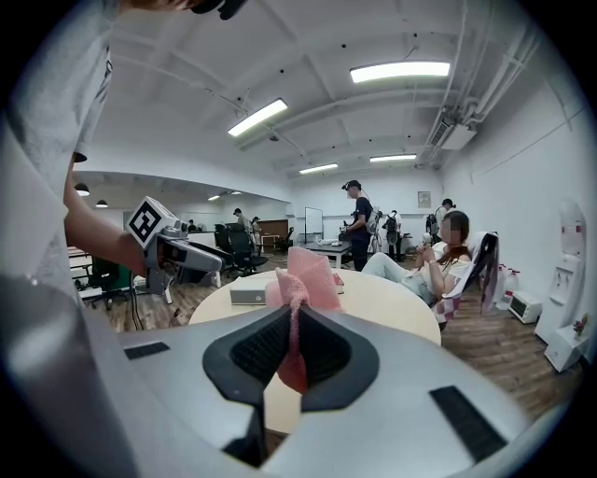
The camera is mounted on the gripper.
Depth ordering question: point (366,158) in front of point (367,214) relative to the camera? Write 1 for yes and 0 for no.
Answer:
0
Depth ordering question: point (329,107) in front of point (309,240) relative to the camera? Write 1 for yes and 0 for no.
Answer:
1
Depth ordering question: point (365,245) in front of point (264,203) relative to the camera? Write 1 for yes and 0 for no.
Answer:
1
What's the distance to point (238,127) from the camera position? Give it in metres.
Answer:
1.98 m
